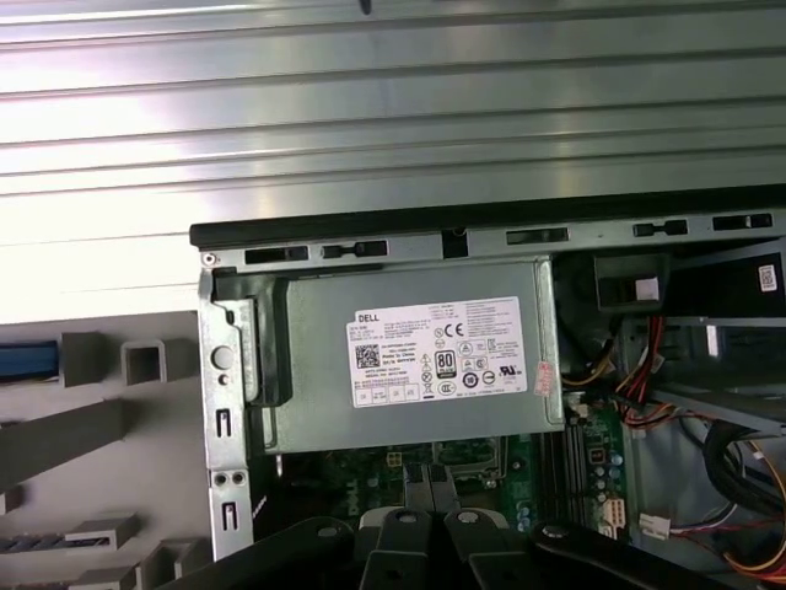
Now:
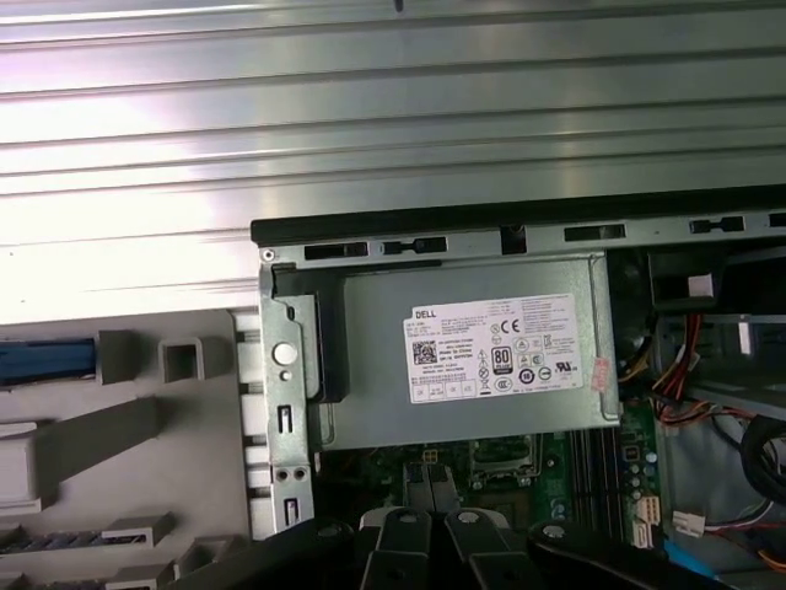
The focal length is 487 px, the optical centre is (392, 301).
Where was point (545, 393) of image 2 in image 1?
[489, 397]
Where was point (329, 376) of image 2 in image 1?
[269, 380]
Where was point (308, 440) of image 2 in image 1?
[248, 444]
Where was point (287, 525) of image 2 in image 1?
[225, 529]
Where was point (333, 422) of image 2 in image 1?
[276, 426]
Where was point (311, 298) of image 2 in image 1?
[250, 302]
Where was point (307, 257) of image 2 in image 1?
[248, 261]
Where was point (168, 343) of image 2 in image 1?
[131, 346]
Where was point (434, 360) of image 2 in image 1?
[377, 364]
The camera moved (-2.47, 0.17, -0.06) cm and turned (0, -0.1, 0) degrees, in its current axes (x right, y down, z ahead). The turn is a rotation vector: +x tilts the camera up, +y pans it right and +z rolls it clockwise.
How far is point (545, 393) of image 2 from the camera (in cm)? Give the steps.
Same point in image 1: (489, 397)
Lens distortion: small
Without the rotation = (489, 397) rotated by (0, 0.1, 0) degrees = (490, 397)
Disparity in x = 490 - 545 = -55 px
Pixels from centre = 490 - 392 = 98 px
Depth = (focal length * move right - pixels from centre * move ahead) / disparity = (487 * (-2.47) - 98 * (-0.06)) / (-55) = (-1202.89 - (-5.88)) / (-55) = -1197.01 / (-55) = 21.8 cm
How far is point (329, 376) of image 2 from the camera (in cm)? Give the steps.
Same point in image 1: (269, 380)
Lens distortion: small
Without the rotation = (269, 380) rotated by (0, 0.1, 0) degrees = (270, 380)
Disparity in x = 270 - 329 = -59 px
Pixels from centre = 270 - 392 = -122 px
Depth = (focal length * move right - pixels from centre * move ahead) / disparity = (487 * (-2.47) - (-122) * (-0.06)) / (-59) = (-1202.89 - 7.32) / (-59) = -1210.21 / (-59) = 20.5 cm
